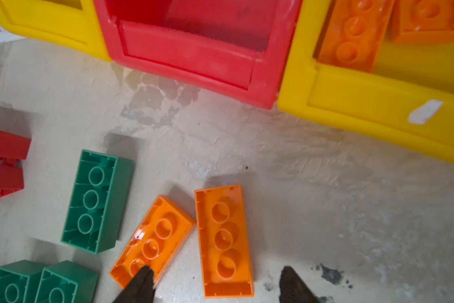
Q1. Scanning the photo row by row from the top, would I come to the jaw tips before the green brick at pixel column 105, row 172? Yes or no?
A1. No

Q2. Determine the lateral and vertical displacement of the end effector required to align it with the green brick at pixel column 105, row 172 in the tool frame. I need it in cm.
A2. 7.8 centimetres to the left; 0.7 centimetres up

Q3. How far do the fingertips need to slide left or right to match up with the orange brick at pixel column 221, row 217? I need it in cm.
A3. 0.5 centimetres to the right

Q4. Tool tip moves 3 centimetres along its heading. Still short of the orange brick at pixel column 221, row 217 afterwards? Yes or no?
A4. Yes

